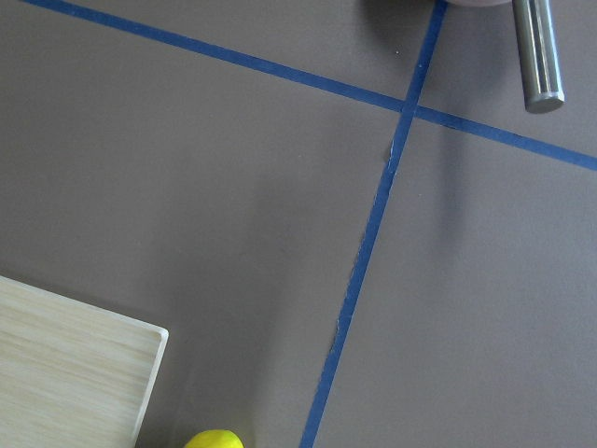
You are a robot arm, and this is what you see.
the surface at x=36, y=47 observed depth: 14.3 inches.
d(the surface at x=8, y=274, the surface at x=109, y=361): 4.4 inches.
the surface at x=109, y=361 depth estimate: 13.3 inches.
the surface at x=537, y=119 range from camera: 13.9 inches.
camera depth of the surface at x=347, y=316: 13.6 inches.
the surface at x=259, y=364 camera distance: 13.6 inches.
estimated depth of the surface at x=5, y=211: 14.0 inches.
